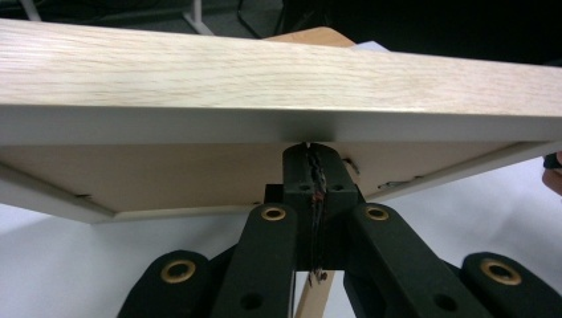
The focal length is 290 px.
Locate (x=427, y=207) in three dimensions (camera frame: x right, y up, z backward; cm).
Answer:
(15.3, -5.0, -29.9)

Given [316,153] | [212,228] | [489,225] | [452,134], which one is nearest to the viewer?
[316,153]

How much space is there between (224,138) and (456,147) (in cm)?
15.6

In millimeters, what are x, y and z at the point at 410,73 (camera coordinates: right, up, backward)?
(43, 28, -95)

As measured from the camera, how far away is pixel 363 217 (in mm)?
69

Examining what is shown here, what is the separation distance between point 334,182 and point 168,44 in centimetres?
5.8

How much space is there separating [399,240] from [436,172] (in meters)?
0.190

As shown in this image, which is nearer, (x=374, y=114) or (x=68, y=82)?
(x=68, y=82)

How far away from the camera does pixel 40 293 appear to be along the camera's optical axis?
0.188 meters

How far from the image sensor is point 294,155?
9.8 cm

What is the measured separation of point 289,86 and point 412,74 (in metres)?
0.045

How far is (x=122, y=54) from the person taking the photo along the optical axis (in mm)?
71

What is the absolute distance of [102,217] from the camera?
216 mm

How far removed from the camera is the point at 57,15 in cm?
146.2

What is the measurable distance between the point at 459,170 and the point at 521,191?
209 millimetres

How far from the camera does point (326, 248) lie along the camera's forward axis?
0.268 ft

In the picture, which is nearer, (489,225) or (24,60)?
(24,60)

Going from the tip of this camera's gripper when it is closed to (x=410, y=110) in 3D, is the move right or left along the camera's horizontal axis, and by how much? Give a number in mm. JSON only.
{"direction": "right", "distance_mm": 32}

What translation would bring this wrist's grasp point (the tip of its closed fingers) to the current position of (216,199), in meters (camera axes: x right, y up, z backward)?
(-0.061, -0.024, -0.116)

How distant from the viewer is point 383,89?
8.9cm

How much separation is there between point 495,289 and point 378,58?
7.0 cm

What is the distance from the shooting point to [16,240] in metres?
0.206

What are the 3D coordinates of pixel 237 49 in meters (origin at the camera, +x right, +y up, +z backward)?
(-0.012, 0.031, -0.080)

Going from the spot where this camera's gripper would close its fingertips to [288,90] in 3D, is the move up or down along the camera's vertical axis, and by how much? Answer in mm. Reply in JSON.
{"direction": "up", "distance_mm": 26}

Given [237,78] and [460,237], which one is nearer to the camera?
[237,78]

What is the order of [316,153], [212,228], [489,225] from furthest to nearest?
[489,225], [212,228], [316,153]

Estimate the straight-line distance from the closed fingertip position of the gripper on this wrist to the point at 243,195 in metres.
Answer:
0.122
